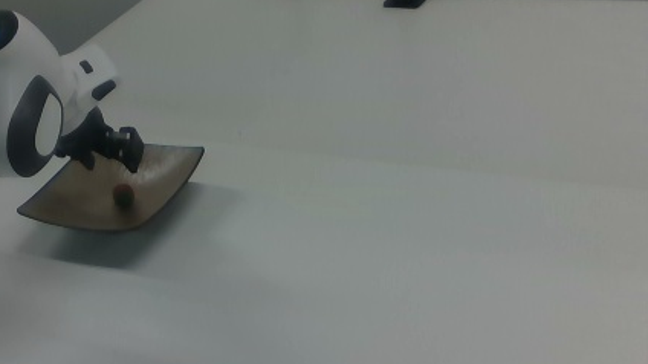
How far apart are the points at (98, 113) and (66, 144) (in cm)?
5.7
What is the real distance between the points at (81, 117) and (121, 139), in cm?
8.8
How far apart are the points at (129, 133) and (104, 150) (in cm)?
4.7
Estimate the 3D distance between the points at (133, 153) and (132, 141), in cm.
2.0
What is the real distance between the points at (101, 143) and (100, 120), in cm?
3.8
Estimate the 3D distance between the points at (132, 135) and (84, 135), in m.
0.070
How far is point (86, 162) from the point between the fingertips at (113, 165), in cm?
3.9
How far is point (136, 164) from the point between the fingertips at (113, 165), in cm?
4.8
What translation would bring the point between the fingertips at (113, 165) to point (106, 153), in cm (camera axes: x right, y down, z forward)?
-0.1, -1.4, -8.4
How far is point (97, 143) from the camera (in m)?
1.218
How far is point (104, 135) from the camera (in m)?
1.202
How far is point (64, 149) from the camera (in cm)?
118.9
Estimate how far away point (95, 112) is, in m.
1.178
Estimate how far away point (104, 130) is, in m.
1.201
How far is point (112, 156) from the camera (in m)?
1.239
